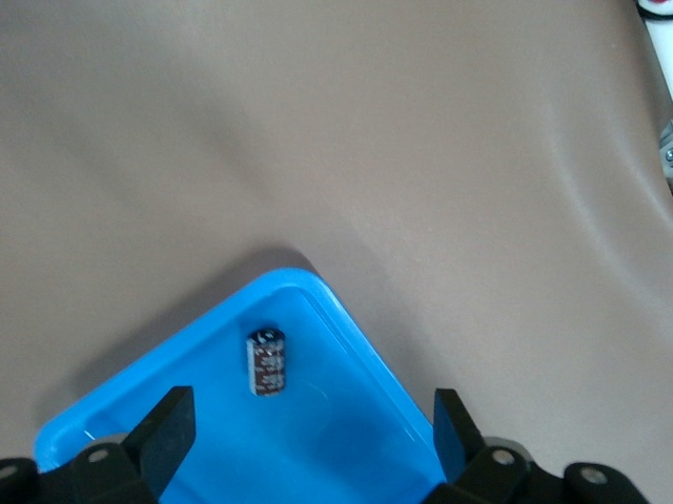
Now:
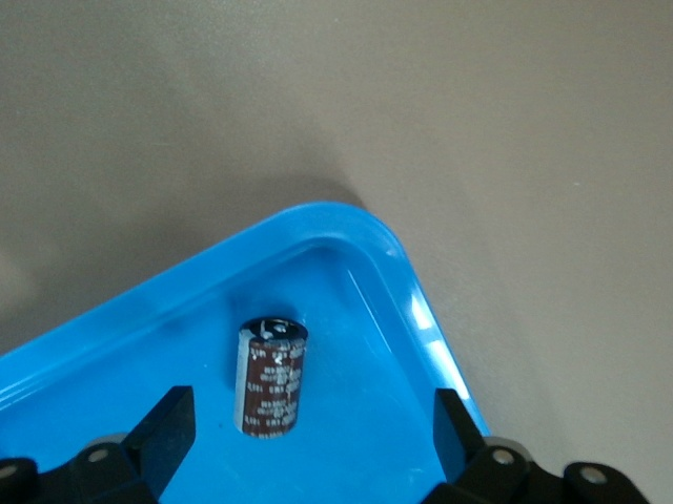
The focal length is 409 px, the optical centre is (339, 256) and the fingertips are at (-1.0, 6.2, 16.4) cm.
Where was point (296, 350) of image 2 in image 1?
[278, 346]
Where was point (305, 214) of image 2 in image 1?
[273, 275]
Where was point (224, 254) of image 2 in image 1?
[234, 304]
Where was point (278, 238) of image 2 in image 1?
[259, 290]
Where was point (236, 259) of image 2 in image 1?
[240, 306]
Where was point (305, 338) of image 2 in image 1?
[283, 339]
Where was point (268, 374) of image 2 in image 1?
[265, 361]
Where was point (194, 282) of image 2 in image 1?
[220, 320]
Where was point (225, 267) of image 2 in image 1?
[235, 310]
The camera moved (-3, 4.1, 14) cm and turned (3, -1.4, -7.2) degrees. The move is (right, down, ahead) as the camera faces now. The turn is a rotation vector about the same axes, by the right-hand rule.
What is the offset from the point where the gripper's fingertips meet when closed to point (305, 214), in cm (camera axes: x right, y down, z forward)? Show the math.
Same point in image 1: (273, 275)
Lens distortion: small
Corrected for the turn = (273, 275) rotated by (-3, 1.4, 7.2) degrees = (280, 289)
Parallax in y = 289 - 214 = 75 px
Pixels from centre = 289 - 256 = 33 px
Depth = (focal length · move down - pixels from centre · move ahead) / parallax = (409 · 4.1 - 33 · 14) / 75 = (1676.9 - 462) / 75 = 1214.9 / 75 = 16.2 cm
Right of the camera = (x - centre x) · depth / focal length = (305 - 339) · 16.2 / 409 = -1.3 cm
Down from the camera = (y - centre y) · depth / focal length = (214 - 256) · 16.2 / 409 = -1.7 cm
Offset = (right, down, depth) - fingertips = (-1.3, -1.7, 16.2) - (-1.0, 6.2, 16.4) = (-0.3, -7.9, -0.2) cm
If I closed now, would that point be between the fingertips? no
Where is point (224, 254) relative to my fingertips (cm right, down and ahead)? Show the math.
Same point in image 1: (234, 304)
Lens distortion: small
Corrected for the turn = (234, 304) rotated by (-3, 1.4, 7.2) degrees = (237, 312)
Parallax in y = 312 - 254 = 58 px
Pixels from centre = 312 - 256 = 56 px
Depth = (focal length · move down - pixels from centre · move ahead) / parallax = (409 · 4.1 - 56 · 14) / 58 = (1676.9 - 784) / 58 = 892.9 / 58 = 15.4 cm
Right of the camera = (x - centre x) · depth / focal length = (224 - 339) · 15.4 / 409 = -4.3 cm
Down from the camera = (y - centre y) · depth / focal length = (254 - 256) · 15.4 / 409 = -0.1 cm
Offset = (right, down, depth) - fingertips = (-4.3, -0.1, 15.4) - (-1.0, 6.2, 16.4) = (-3.3, -6.3, -1.0) cm
If I closed now, would that point be between the fingertips? no
